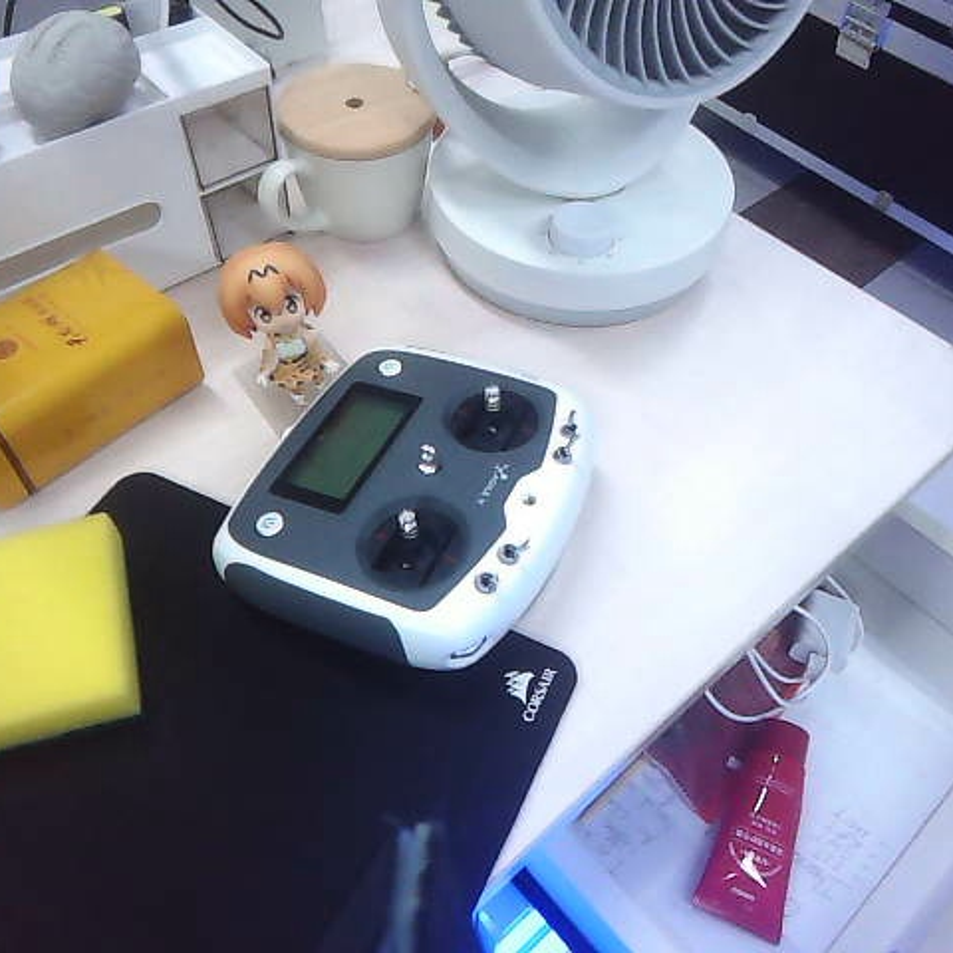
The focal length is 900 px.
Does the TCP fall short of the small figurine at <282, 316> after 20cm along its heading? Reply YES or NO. YES
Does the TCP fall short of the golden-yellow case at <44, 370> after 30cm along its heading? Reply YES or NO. YES
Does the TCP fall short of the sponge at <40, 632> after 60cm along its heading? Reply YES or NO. NO
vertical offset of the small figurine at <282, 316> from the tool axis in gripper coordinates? Down 7.9cm
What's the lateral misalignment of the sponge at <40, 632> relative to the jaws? Left 19.9cm
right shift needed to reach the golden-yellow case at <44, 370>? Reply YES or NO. NO
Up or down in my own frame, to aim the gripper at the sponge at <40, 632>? Down
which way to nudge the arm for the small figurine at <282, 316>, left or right Left
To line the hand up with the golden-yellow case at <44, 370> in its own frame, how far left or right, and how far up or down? Left 22.9cm, down 9.8cm
